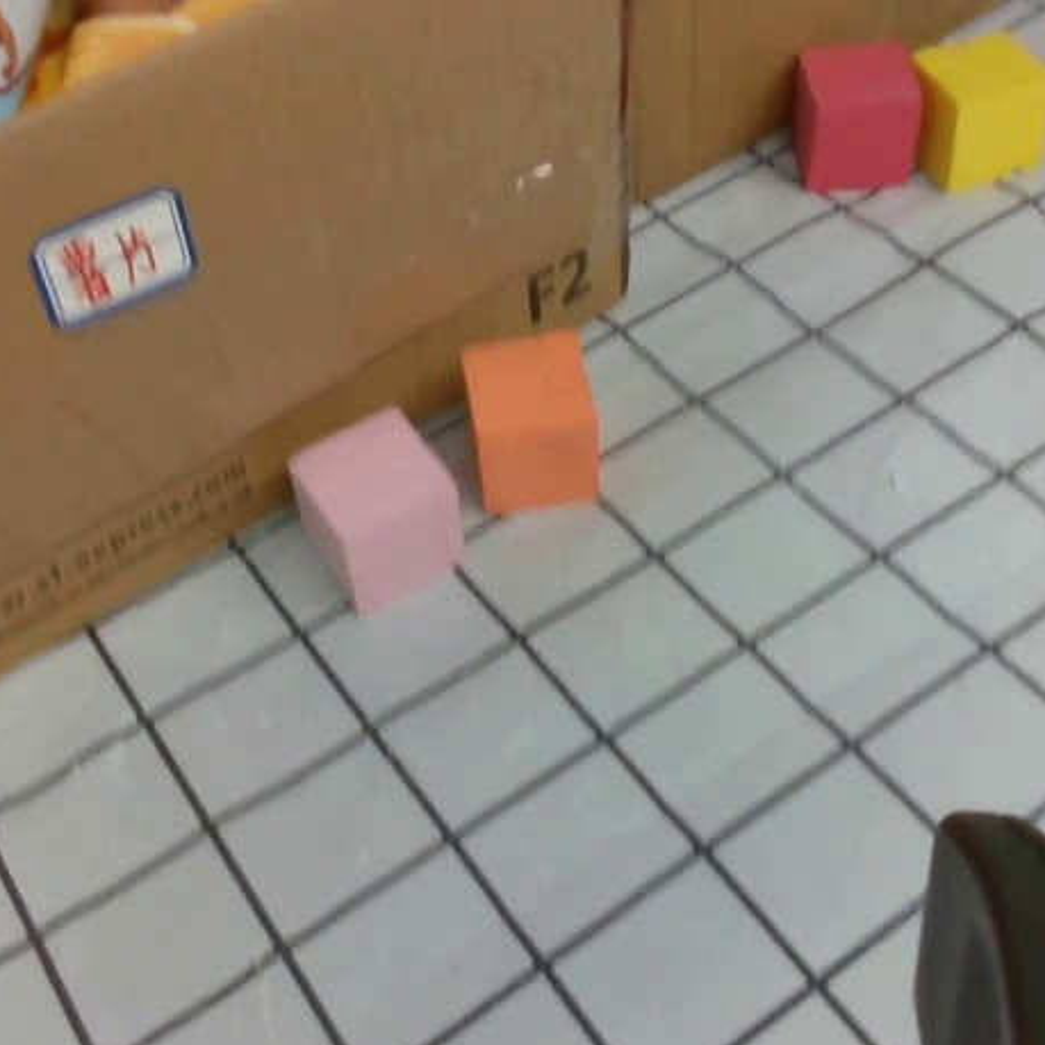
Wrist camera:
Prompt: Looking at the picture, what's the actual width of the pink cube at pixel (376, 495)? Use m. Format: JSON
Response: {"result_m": 0.044}

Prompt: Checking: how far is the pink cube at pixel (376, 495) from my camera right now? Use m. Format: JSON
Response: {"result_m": 0.374}

